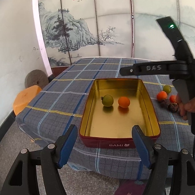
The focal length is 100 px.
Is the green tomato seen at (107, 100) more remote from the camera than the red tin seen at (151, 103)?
yep
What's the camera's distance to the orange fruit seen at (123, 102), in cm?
28.9
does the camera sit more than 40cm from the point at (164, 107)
nope
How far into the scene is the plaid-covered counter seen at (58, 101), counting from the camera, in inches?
14.5
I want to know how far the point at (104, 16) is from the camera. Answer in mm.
896
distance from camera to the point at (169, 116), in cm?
24.8
